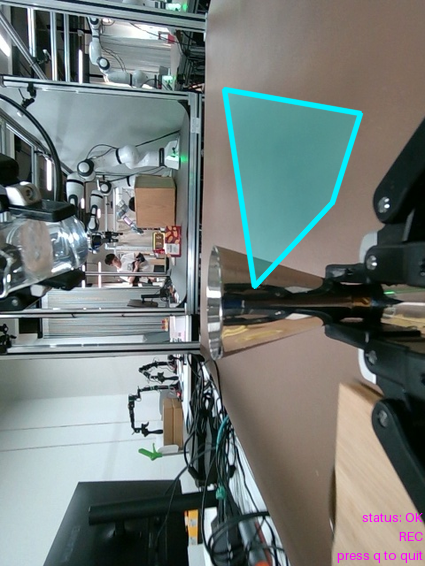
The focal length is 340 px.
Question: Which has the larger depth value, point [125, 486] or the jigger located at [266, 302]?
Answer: point [125, 486]

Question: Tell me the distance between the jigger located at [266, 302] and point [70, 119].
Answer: 8.4 feet

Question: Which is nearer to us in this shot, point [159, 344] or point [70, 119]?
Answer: point [159, 344]

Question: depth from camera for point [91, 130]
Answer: 8.0 feet

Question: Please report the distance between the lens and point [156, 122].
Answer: 7.4 feet

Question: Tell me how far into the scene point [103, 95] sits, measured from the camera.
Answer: 6.2 feet

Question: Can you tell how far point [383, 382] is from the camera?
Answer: 0.4 feet

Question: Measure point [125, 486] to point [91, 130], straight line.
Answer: 7.5 feet

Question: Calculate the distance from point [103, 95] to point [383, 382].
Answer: 7.1 feet

